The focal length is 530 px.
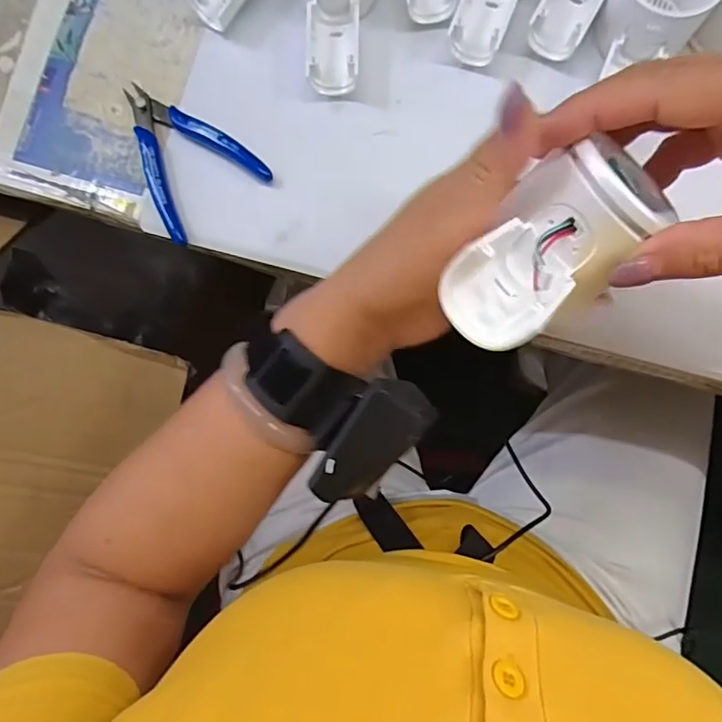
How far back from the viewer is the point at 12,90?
393 millimetres

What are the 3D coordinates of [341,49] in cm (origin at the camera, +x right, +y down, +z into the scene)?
(-1.4, -21.4, 36.4)

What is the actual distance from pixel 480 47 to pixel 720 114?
9.06 inches

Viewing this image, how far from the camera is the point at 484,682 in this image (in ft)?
0.639

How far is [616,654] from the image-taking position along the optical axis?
0.213 m

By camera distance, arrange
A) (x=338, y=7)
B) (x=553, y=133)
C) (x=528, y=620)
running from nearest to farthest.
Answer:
(x=553, y=133)
(x=528, y=620)
(x=338, y=7)

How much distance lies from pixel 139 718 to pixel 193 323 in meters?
0.681

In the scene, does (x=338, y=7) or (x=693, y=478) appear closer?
(x=338, y=7)

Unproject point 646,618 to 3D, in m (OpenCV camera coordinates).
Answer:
(0.231, 0.209, 0.426)

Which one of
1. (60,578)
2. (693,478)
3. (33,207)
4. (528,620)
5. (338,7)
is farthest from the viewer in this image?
(693,478)

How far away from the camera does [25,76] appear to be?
1.290ft

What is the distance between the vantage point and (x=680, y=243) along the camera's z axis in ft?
0.606

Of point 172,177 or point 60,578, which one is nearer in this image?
point 60,578

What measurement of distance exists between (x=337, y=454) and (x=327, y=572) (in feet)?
0.180

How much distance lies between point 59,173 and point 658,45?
1.337 feet

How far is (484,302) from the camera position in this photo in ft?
0.633

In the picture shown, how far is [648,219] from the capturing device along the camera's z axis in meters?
0.189

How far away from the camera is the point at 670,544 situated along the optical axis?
48.0 cm

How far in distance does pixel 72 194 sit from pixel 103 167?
0.096 ft

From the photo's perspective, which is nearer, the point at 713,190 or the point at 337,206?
the point at 713,190

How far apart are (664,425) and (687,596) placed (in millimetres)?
154

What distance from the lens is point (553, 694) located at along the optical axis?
0.196 metres

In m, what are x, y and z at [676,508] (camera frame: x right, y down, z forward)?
(0.290, 0.135, 0.485)
